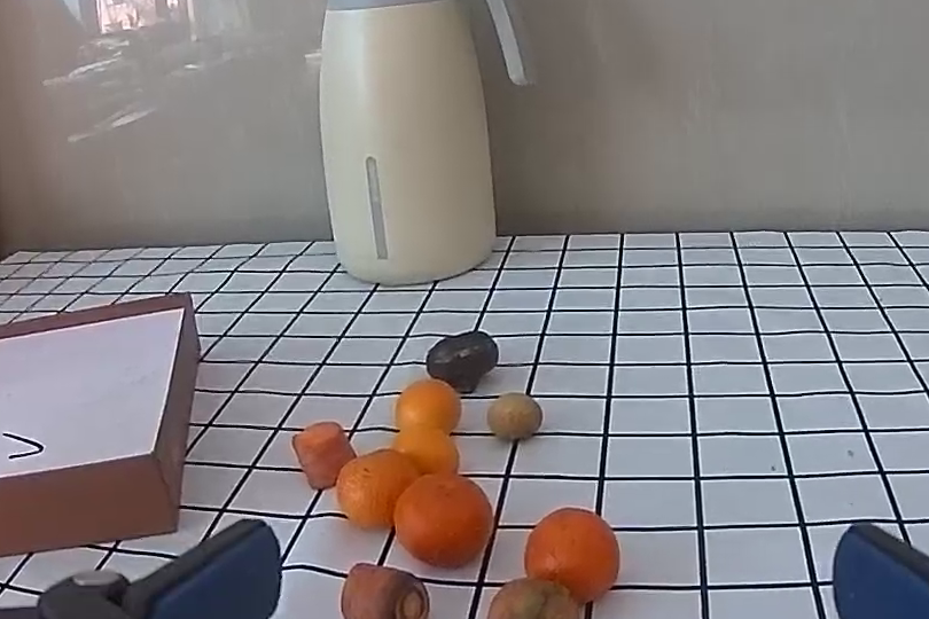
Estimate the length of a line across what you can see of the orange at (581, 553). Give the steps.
Real size: about 3.7 cm
Edges: (532, 530), (618, 571)
Size in pixels = sqrt((618 - 532)^2 + (571 - 530)^2) = 95 px
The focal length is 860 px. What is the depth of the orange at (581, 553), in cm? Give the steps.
Depth = focal length * real size / size in pixels = 860 * 3.7 / 95 = 33.5 cm
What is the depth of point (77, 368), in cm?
52.0
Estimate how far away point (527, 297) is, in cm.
61.6
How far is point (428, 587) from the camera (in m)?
0.343
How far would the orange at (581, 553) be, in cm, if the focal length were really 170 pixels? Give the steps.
Depth = focal length * real size / size in pixels = 170 * 3.7 / 95 = 6.6 cm
